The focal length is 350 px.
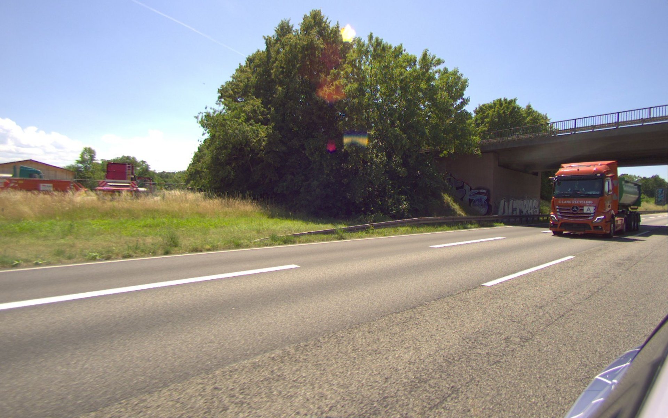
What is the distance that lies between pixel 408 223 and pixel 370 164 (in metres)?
6.61

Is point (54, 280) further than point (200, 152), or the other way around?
point (200, 152)

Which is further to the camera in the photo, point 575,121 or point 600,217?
point 575,121

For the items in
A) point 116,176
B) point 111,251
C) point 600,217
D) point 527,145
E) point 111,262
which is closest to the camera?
point 111,262

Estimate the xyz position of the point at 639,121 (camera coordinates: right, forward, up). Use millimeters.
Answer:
(19166, 21323, 4943)

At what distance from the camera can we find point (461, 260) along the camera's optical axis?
917 cm

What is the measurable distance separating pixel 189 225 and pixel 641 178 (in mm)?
26940

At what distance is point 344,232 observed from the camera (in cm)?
1494

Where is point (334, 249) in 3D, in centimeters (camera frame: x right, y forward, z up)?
(17, 1102, -137)

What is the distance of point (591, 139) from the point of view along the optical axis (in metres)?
24.5

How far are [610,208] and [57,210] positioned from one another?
25293 millimetres

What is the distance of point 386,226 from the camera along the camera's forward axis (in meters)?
17.8

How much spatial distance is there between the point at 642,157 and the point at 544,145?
8.57m

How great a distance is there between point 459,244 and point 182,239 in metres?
9.68

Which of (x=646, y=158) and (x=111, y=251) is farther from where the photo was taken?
(x=646, y=158)

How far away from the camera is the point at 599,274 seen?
7.44 meters

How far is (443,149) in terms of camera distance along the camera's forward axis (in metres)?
29.1

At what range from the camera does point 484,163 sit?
3074 centimetres

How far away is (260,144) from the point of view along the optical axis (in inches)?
997

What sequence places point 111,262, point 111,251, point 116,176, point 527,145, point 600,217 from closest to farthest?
point 111,262
point 111,251
point 600,217
point 527,145
point 116,176

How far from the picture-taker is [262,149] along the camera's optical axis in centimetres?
2843

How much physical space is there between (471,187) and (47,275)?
103ft

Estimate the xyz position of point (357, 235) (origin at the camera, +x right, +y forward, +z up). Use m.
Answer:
(1.24, 15.47, -1.32)
